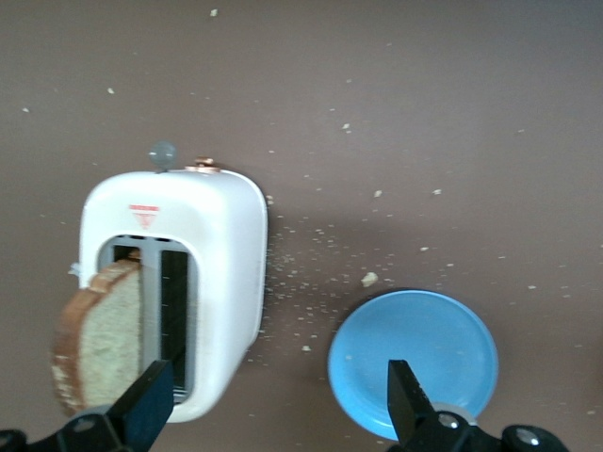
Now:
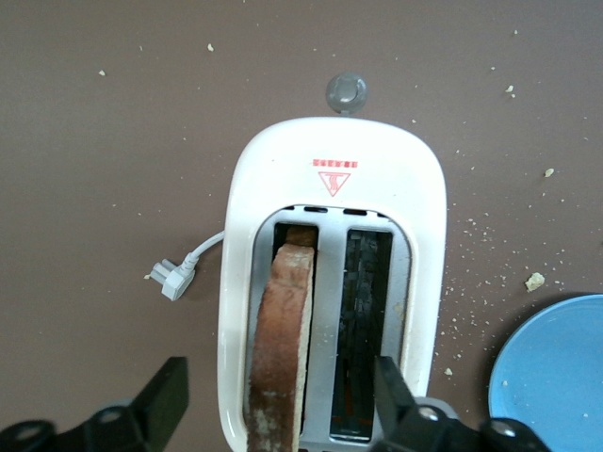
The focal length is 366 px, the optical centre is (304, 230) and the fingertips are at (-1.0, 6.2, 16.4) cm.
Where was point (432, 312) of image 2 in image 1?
[219, 307]
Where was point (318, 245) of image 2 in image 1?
[141, 261]
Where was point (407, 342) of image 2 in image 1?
[199, 327]
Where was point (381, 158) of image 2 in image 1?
[175, 204]
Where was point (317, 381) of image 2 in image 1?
[147, 353]
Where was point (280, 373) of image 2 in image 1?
[66, 346]
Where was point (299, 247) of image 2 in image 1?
[128, 262]
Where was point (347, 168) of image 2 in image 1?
[152, 211]
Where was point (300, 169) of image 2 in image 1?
[121, 211]
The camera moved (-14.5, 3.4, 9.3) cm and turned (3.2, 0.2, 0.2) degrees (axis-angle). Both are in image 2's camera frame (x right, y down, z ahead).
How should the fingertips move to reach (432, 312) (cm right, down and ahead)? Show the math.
In image 1: (219, 307)
Lens distortion: small
Without the rotation = (219, 307) rotated by (-3.2, -0.2, -0.2) degrees = (217, 329)
Disparity in x = 217 - 432 = -215 px
Pixels from centre = 217 - 304 = -87 px
Depth = (focal length * move right - pixels from centre * move ahead) / disparity = (366 * (-14.5) - (-87) * 9.3) / (-215) = (-5307 - (-809.1)) / (-215) = -4497.9 / (-215) = 20.9 cm
Right of the camera = (x - centre x) * depth / focal length = (432 - 304) * 20.9 / 366 = 7.3 cm
Down from the camera = (y - centre y) * depth / focal length = (312 - 230) * 20.9 / 366 = 4.7 cm
Offset = (right, down, depth) - fingertips = (7.3, 4.7, 20.9) - (-1.0, 6.2, 16.4) = (8.3, -1.5, 4.5) cm
Would closing now pinch that exact spot? no
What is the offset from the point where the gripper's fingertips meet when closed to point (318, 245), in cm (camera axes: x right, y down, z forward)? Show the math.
In image 1: (141, 261)
Lens distortion: small
Without the rotation = (141, 261) rotated by (-3.2, -0.2, -0.2) degrees = (139, 282)
Disparity in x = 139 - 318 = -179 px
Pixels from centre = 139 - 304 = -165 px
Depth = (focal length * move right - pixels from centre * move ahead) / disparity = (366 * (-14.5) - (-165) * 9.3) / (-179) = (-5307 - (-1534.5)) / (-179) = -3772.5 / (-179) = 21.1 cm
Right of the camera = (x - centre x) * depth / focal length = (318 - 304) * 21.1 / 366 = 0.8 cm
Down from the camera = (y - centre y) * depth / focal length = (245 - 230) * 21.1 / 366 = 0.9 cm
Offset = (right, down, depth) - fingertips = (0.8, 0.9, 21.1) - (-1.0, 6.2, 16.4) = (1.8, -5.3, 4.7) cm
Would closing now pinch that exact spot? no
